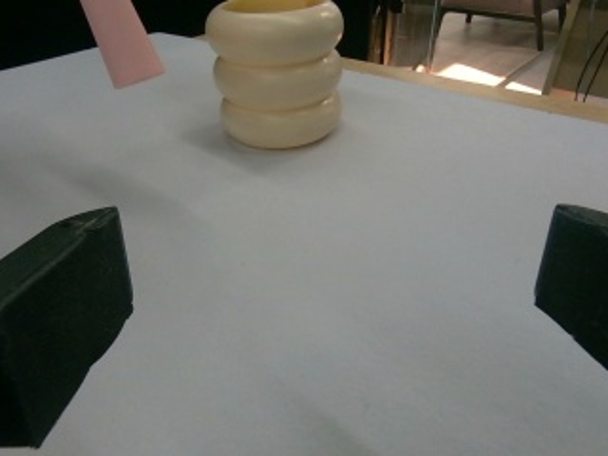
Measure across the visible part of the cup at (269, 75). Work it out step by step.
Actual span ~ 9.7 cm
Endpoints: (213, 75), (341, 75)
Apparent span = 341 - 213 = 128 px
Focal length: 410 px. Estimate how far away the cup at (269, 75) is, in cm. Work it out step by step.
Depth = focal length * actual span / apparent span = 410 * 9.7 / 128 = 31.1 cm
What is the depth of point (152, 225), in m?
0.26
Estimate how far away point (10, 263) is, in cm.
6.6
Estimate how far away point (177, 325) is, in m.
0.20
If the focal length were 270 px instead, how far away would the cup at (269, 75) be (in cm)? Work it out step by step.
Depth = focal length * actual span / apparent span = 270 * 9.7 / 128 = 20.5 cm
